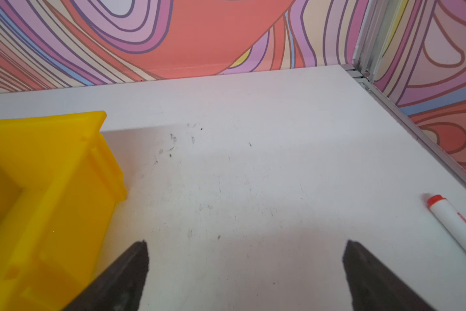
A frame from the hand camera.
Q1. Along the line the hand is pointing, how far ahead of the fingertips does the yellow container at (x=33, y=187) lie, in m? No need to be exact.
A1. The forward distance from the fingertips along the tool axis to the yellow container at (x=33, y=187) is 0.12 m.

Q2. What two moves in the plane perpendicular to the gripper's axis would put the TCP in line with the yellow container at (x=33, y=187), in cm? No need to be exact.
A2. The alignment correction needed for the yellow container at (x=33, y=187) in the gripper's own frame is 21 cm left and 6 cm down.

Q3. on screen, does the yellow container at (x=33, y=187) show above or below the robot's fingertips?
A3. The yellow container at (x=33, y=187) appears above the robot's fingertips in the 2D image.

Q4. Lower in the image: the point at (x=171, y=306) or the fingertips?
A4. The point at (x=171, y=306) is lower in the image.

